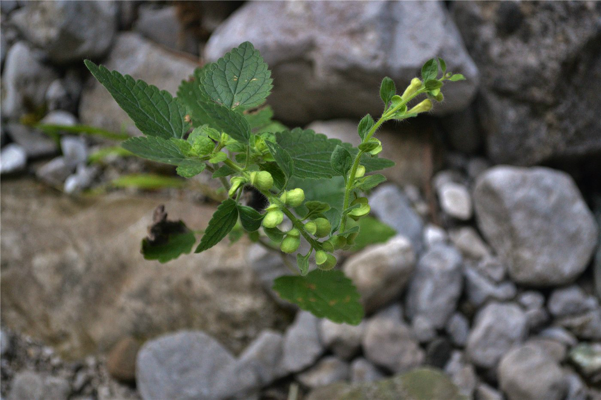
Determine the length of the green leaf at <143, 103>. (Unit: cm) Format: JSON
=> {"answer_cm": 5.8}
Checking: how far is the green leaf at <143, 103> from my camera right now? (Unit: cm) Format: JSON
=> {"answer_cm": 33.8}
